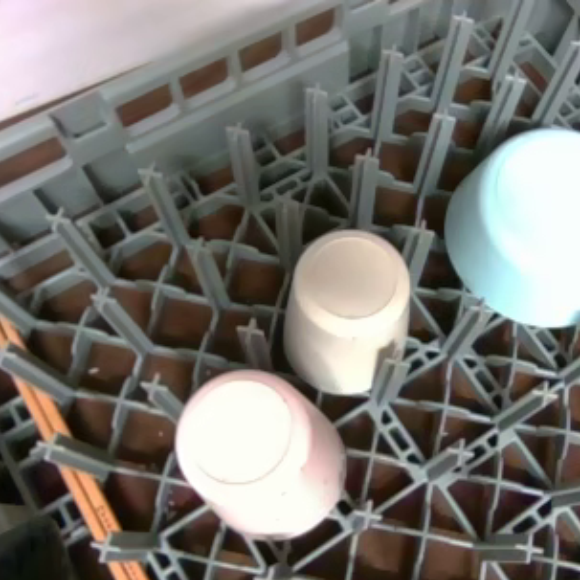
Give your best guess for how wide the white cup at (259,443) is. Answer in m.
about 0.057 m

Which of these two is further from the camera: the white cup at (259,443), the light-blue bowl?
the light-blue bowl

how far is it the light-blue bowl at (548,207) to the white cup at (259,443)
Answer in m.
about 0.201 m

